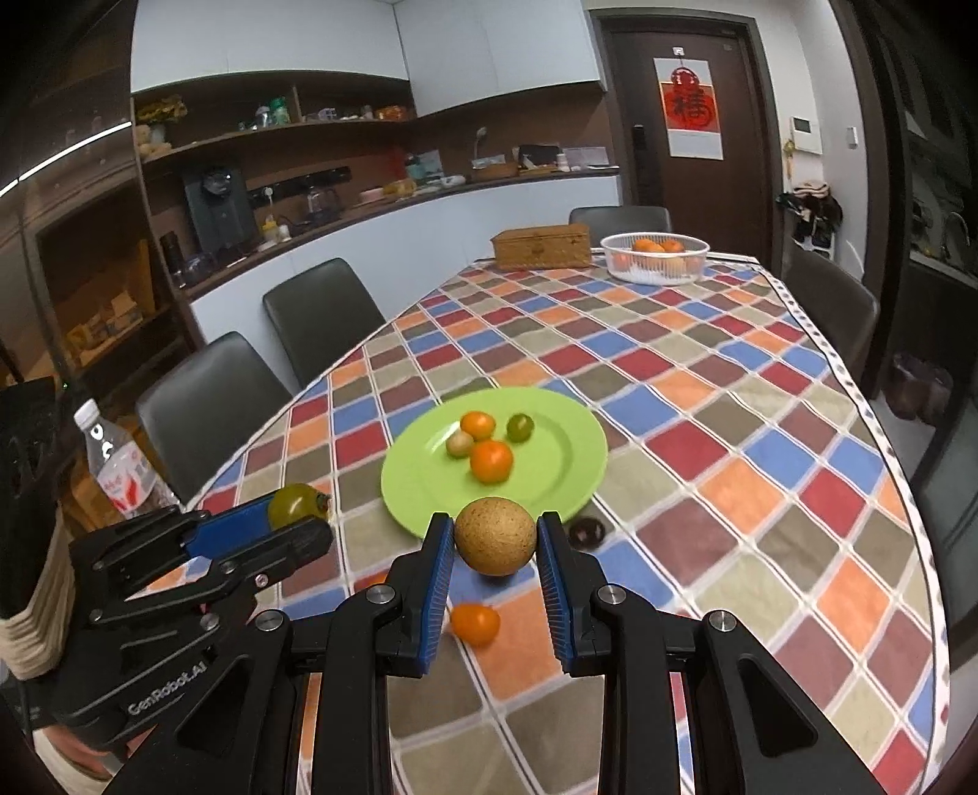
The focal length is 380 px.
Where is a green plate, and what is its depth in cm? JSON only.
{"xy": [558, 468], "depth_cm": 34.0}
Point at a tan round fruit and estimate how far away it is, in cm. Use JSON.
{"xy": [494, 528], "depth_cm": 10.8}
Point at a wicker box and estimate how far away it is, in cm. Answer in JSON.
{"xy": [538, 246], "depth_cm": 87.5}
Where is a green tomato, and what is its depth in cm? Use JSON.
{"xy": [521, 426], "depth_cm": 36.9}
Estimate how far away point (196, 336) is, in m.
0.784
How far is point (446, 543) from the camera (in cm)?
10.1
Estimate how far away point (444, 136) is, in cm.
179.4
